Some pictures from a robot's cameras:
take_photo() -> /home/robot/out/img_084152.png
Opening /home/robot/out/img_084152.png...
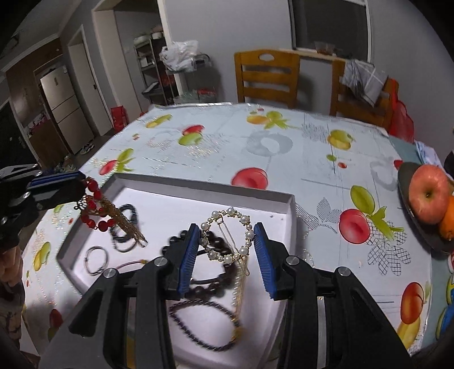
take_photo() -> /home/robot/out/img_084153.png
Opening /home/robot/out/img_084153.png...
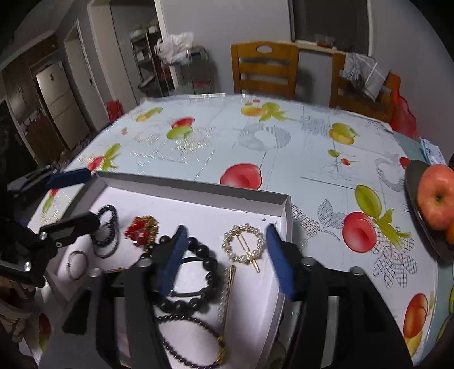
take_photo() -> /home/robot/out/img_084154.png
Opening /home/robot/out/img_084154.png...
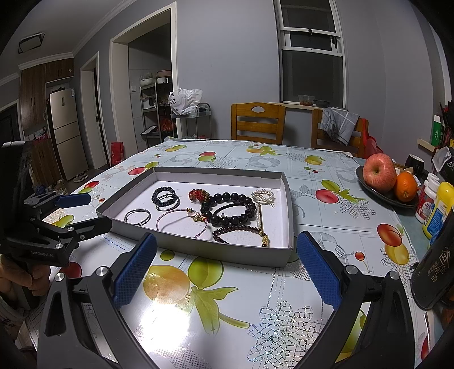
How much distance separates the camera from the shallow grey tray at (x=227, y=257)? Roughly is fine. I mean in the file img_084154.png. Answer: Looks like 19 centimetres.
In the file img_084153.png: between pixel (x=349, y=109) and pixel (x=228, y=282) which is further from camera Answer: Pixel (x=349, y=109), it's more distant.
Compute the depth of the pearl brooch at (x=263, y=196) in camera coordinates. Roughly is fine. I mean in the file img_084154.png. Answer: The camera is 32 centimetres from the pearl brooch at (x=263, y=196).
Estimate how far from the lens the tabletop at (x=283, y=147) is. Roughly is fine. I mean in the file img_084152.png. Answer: Looks like 31 centimetres.
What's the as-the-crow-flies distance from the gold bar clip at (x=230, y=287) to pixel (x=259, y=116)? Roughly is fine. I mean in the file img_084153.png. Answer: That's roughly 32 centimetres.
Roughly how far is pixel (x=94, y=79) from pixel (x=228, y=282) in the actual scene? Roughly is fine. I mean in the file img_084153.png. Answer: approx 280 centimetres
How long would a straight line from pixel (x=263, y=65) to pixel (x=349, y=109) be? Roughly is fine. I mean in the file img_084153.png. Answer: Roughly 56 centimetres.
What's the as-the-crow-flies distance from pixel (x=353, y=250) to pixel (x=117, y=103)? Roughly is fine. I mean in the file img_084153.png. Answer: approx 243 centimetres
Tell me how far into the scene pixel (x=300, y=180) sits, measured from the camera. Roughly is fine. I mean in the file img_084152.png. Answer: It's roughly 25 centimetres from the lens.
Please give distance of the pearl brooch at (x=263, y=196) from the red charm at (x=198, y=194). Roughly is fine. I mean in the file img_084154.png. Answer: Estimated: 12 centimetres.
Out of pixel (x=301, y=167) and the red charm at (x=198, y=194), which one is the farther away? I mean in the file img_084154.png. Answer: My answer is pixel (x=301, y=167).
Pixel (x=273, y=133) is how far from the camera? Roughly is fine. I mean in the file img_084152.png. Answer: I'd say 35 centimetres.
